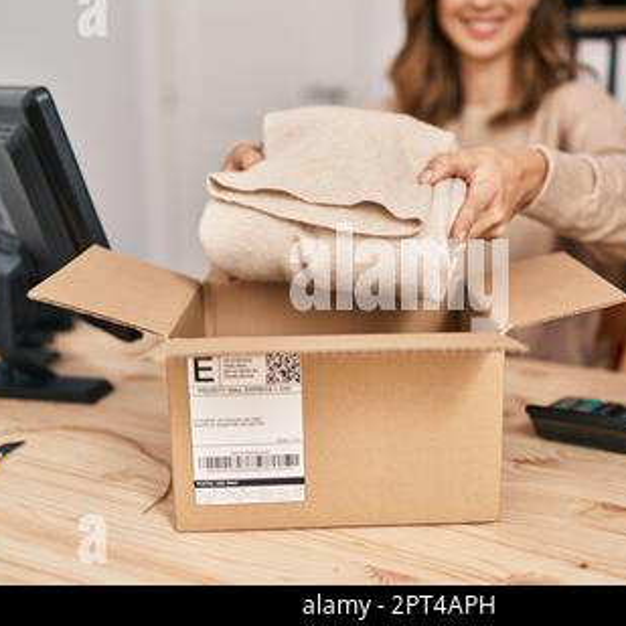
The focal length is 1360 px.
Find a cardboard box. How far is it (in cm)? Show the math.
Pixel: (343, 398)
Endpoints: (31, 296), (501, 410)
Size in pixels = √((501 − 31)² + (410 − 296)²) = 484 px
True size ≈ 40.7 cm
Depth = focal length × true size / size in pixels = 1360 × 40.7 / 484 = 114.4 cm
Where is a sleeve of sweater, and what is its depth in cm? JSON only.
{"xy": [598, 179], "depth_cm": 156.5}
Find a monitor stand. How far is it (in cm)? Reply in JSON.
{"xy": [23, 337], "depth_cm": 151.8}
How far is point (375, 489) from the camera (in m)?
1.15
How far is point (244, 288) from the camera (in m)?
1.33
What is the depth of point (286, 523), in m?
1.16
